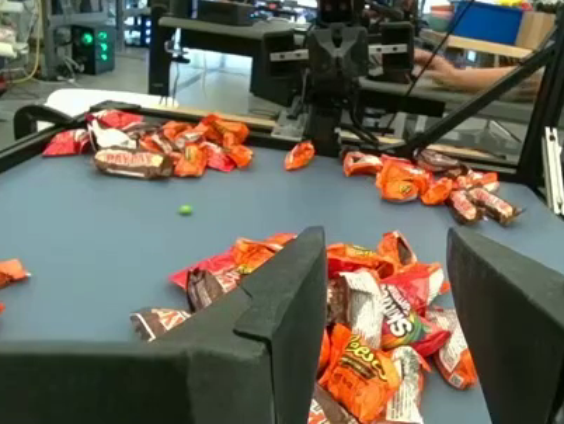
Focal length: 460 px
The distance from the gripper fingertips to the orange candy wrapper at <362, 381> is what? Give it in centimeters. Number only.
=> 19.7
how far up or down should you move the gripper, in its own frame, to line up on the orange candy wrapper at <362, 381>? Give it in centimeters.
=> down by 15.6
